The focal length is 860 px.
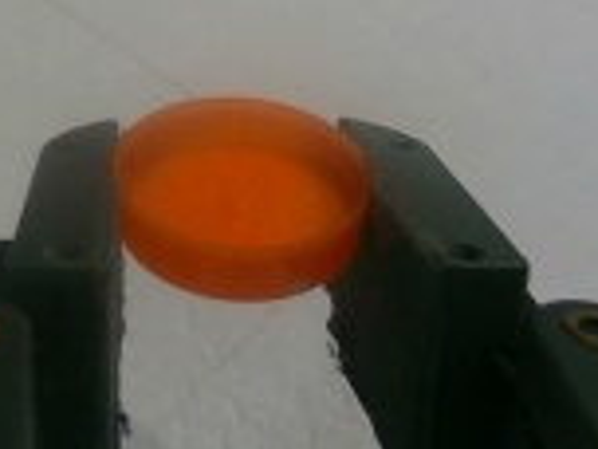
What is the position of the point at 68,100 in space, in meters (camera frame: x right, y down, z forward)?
(-0.053, -0.029, 0.192)

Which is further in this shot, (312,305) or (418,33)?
(418,33)

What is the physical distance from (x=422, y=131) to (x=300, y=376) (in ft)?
0.242

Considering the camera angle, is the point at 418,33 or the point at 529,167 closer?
the point at 529,167

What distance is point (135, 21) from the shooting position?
0.213 meters

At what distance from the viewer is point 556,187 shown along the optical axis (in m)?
0.202

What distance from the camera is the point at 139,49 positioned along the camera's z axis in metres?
0.207

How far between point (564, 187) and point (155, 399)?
105mm

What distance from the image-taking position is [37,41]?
20.3 cm

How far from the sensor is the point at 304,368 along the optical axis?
0.161 m

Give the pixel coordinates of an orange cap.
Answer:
[241,194]

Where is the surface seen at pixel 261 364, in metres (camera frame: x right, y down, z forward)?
(-0.007, 0.025, 0.159)

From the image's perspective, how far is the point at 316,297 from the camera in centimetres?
17.1

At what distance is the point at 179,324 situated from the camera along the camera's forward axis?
6.33 inches

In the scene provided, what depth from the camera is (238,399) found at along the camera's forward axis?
154 mm

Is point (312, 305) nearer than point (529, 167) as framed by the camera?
Yes

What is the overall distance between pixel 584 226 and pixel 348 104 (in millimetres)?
58

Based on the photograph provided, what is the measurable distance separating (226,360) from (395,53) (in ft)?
0.333
